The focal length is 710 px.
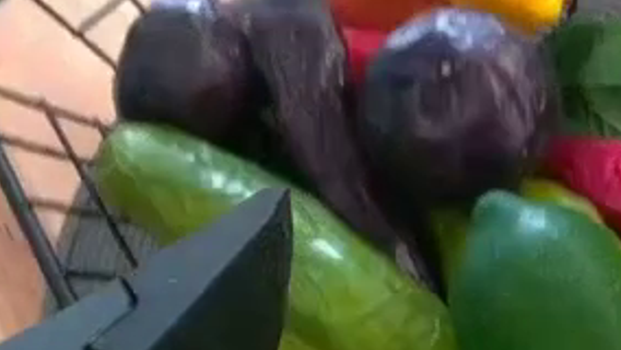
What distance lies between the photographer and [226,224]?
0.308ft

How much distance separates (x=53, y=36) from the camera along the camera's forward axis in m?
0.42

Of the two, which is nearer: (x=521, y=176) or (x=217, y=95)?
(x=521, y=176)

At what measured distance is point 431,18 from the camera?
22.3cm

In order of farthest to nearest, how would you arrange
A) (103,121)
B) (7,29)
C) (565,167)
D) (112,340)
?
(7,29)
(103,121)
(565,167)
(112,340)

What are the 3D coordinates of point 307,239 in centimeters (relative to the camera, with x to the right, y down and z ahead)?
(0.0, 1.9, 21.4)

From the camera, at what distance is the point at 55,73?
410 millimetres

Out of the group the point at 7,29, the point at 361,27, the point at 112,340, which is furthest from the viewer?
the point at 7,29

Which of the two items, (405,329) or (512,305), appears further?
(405,329)

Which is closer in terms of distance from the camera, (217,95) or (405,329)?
(405,329)

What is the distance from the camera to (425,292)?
20.8cm

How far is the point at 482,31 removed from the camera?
214 millimetres

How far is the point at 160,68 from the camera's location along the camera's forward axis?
0.26 m

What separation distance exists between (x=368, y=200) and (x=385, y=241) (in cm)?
1.5

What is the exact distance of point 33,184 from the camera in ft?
1.28

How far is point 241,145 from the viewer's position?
0.913 feet

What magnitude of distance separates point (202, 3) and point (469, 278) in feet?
0.50

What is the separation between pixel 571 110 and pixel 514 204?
0.10 m

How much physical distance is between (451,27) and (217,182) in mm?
88

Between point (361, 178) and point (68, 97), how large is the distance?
0.724 ft

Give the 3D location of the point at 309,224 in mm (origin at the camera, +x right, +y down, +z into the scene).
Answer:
(1, 14, 217)

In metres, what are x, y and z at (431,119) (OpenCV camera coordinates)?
(0.037, -0.017, 0.211)

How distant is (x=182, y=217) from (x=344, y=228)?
4.9cm
